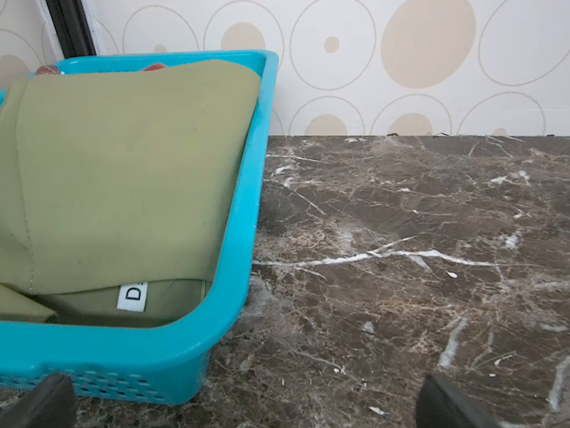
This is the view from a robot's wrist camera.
| the teal basket at <120, 363> distance (gripper tips) | 1.6 in |
